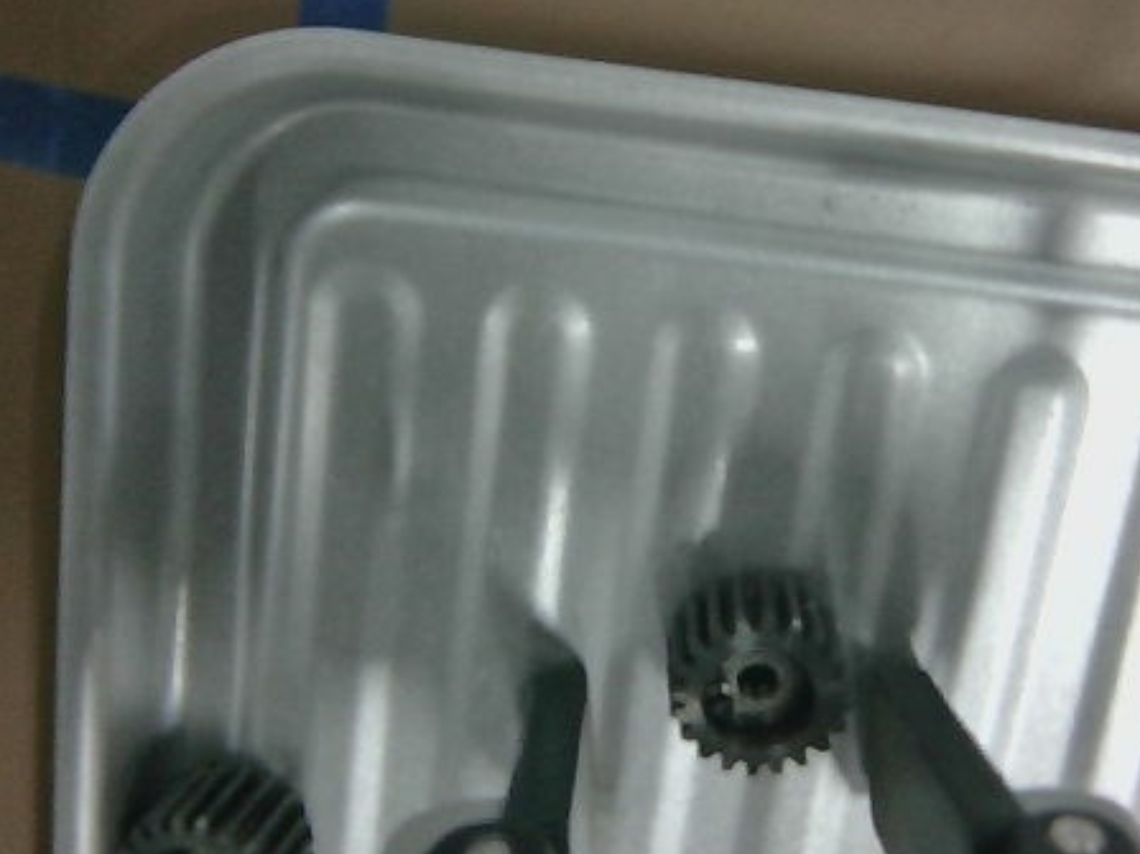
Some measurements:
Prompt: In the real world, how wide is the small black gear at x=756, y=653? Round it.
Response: 2 centimetres.

